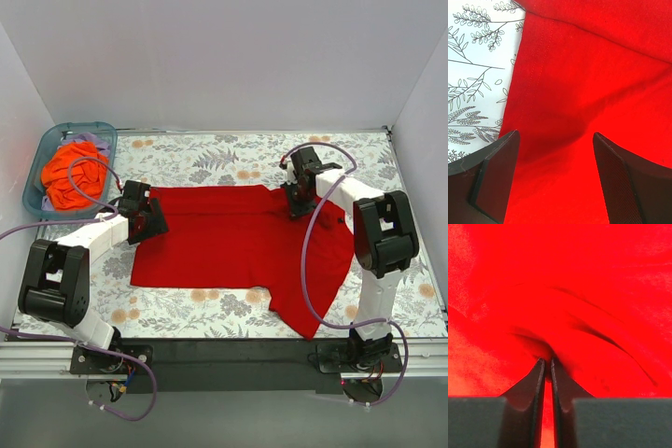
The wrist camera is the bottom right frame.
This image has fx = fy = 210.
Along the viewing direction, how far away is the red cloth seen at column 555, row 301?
5.2 inches
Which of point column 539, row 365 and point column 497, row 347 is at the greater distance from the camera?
Point column 497, row 347
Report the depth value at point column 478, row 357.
6.4 inches
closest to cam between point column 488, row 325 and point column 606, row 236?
Point column 606, row 236
